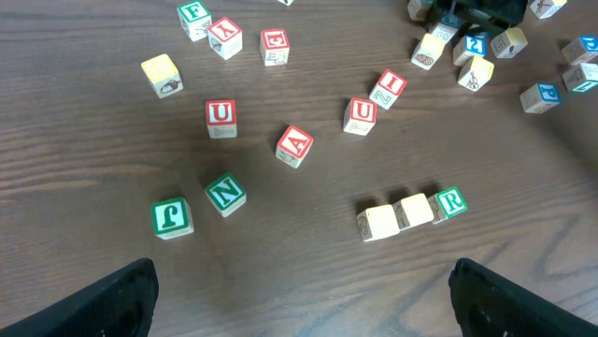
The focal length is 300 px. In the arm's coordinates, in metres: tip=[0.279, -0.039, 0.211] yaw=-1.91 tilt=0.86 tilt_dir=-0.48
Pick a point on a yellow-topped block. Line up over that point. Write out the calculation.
Yellow-topped block: pixel (159, 66)
Going straight down, the gripper lands at: (262, 288)
Gap right in the image ≈ -0.126 m
Gap up in the image ≈ 0.219 m
Image right, in the arm's axes = (cos(yaw), sin(yaw)) = (cos(-1.91), sin(-1.91)) = (-0.333, -0.943)
Image up, in the arm's axes = (-sin(yaw), cos(yaw)) = (0.943, -0.333)
Move = gap right · image right + gap up · image up = -0.126 · (-0.333, -0.943) + 0.219 · (0.943, -0.333) = (0.248, 0.046) m
New position = tip + move = (0.279, -0.039) + (0.248, 0.046) = (0.527, 0.007) m
Distance to move = √(0.248² + 0.046²) = 0.252 m
Already lined up (within 0.02 m)? 0.252 ≥ 0.02, so no
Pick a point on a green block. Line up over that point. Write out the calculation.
Green block: pixel (225, 191)
Going straight down, the gripper lands at: (262, 288)
Gap right in the image ≈ -0.042 m
Gap up in the image ≈ 0.086 m
Image right, in the arm's axes = (cos(yaw), sin(yaw)) = (cos(-1.91), sin(-1.91)) = (-0.333, -0.943)
Image up, in the arm's axes = (-sin(yaw), cos(yaw)) = (0.943, -0.333)
Move = gap right · image right + gap up · image up = -0.042 · (-0.333, -0.943) + 0.086 · (0.943, -0.333) = (0.095, 0.011) m
New position = tip + move = (0.279, -0.039) + (0.095, 0.011) = (0.374, -0.028) m
Distance to move = √(0.095² + 0.011²) = 0.096 m
Already lined up (within 0.02 m)? 0.096 ≥ 0.02, so no
